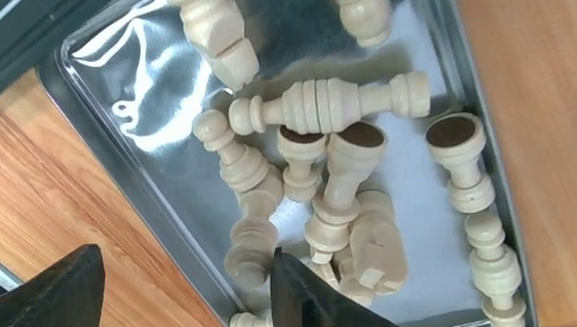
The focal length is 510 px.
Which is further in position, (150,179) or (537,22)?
(150,179)

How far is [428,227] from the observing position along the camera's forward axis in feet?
0.664

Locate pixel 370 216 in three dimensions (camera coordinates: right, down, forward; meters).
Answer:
(0.027, 0.019, 0.183)

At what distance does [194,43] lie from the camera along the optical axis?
14.6 cm

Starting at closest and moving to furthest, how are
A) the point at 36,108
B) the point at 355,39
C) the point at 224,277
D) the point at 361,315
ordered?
the point at 361,315 < the point at 355,39 < the point at 36,108 < the point at 224,277

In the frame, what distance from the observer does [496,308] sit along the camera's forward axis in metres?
0.213

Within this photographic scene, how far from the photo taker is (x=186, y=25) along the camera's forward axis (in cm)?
14.2

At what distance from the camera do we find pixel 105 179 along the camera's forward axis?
0.193 meters

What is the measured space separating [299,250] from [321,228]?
0.108 feet

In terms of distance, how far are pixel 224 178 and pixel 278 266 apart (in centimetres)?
5.3

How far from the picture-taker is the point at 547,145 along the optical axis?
183 millimetres

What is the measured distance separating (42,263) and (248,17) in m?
0.151

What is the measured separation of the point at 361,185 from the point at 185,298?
10.0 centimetres

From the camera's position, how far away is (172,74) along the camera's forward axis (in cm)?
16.5

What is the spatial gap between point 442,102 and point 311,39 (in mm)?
47

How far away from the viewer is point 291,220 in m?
0.201

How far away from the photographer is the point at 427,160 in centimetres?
18.5

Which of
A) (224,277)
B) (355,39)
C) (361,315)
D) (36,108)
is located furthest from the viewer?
(224,277)

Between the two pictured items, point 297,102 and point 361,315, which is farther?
point 297,102

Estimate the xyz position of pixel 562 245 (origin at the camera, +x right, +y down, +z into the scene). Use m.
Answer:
(0.101, 0.031, 0.208)

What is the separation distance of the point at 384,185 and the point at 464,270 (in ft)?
0.181

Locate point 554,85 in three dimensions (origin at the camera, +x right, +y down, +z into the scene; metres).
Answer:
(0.079, -0.023, 0.171)
